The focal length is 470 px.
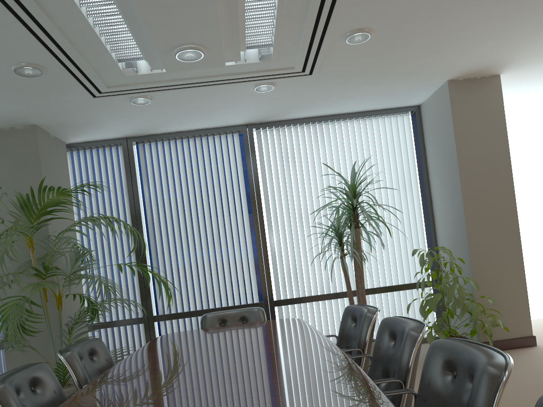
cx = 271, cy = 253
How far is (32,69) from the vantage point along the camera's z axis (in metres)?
3.65

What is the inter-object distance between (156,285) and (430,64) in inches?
159

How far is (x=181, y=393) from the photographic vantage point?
2.21m

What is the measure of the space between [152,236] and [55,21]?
124 inches

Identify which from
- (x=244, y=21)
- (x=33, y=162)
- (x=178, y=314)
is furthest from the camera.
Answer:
(x=178, y=314)

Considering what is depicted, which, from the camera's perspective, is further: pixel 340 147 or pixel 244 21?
pixel 340 147

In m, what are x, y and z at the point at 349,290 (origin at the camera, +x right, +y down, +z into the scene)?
(0.88, 0.42, 5.29)

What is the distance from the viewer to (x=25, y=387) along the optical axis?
2.72 meters

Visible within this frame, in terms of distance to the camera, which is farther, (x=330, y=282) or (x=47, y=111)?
(x=330, y=282)

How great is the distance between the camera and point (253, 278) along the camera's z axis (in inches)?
236

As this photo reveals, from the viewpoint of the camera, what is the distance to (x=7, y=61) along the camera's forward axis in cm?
352

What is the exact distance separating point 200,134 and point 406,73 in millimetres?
2561

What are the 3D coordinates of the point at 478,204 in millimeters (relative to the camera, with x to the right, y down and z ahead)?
(2289, -541, 5170)

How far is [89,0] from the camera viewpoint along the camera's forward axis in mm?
2944

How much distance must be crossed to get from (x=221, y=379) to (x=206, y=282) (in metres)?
3.71

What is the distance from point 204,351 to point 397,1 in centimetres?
282

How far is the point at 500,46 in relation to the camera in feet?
14.5

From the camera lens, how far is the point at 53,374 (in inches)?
117

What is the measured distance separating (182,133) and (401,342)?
417cm

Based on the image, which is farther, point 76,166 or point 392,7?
point 76,166

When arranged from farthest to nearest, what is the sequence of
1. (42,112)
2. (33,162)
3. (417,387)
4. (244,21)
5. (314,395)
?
(33,162) → (42,112) → (417,387) → (244,21) → (314,395)

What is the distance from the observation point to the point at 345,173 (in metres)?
6.07

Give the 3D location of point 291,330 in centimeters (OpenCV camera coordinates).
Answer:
(15, 60, 364)
